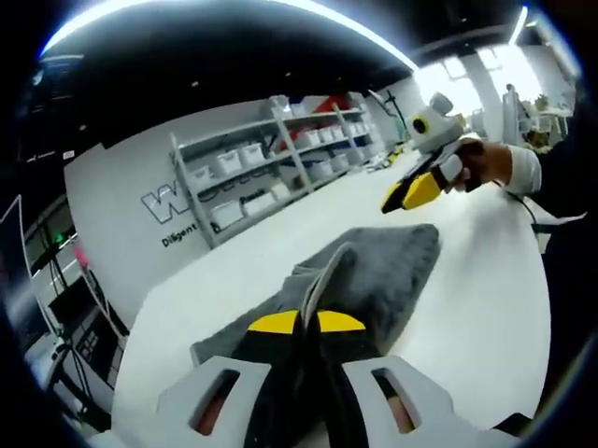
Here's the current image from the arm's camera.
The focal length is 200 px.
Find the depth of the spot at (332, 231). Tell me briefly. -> The spot at (332, 231) sits 50.1 cm from the camera.
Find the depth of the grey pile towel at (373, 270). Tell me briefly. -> The grey pile towel at (373, 270) sits 20.6 cm from the camera.
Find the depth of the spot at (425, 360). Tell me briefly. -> The spot at (425, 360) sits 10.5 cm from the camera.
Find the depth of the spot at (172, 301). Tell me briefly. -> The spot at (172, 301) sits 48.2 cm from the camera.
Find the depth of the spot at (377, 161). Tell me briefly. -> The spot at (377, 161) sits 117.2 cm from the camera.
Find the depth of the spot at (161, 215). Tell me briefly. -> The spot at (161, 215) sits 213.3 cm from the camera.
